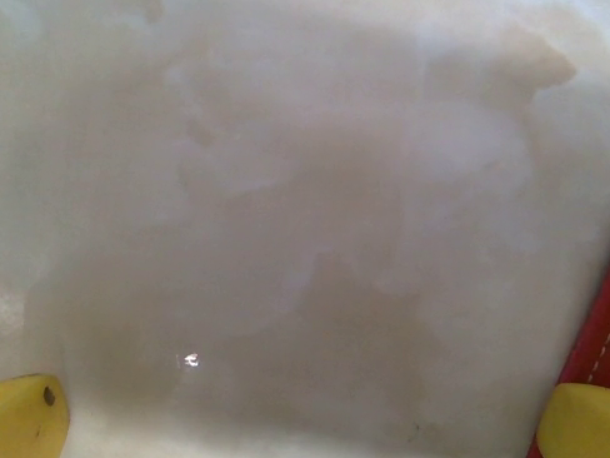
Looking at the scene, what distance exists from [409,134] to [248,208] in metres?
0.031

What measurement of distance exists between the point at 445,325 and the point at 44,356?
0.077 m

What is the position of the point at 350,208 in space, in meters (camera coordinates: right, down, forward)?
(0.008, -0.004, 0.087)

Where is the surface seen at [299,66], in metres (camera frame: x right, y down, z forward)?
(-0.001, -0.027, 0.082)

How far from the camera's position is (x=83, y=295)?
9.2 centimetres

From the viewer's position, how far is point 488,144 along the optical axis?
84mm

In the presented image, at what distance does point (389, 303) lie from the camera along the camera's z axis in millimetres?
90

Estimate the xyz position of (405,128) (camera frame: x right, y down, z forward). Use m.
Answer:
(0.017, -0.017, 0.084)

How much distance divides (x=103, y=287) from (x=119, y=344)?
1.2 cm

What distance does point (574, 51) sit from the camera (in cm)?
8.0

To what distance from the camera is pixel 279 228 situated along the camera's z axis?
8.8 centimetres

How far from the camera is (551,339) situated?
0.298 feet

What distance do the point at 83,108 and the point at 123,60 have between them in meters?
0.011

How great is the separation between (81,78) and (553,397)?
0.342 feet

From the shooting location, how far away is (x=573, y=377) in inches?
3.52

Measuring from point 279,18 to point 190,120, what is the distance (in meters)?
0.023

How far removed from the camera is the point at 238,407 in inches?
3.75

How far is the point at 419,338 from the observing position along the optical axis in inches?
3.60
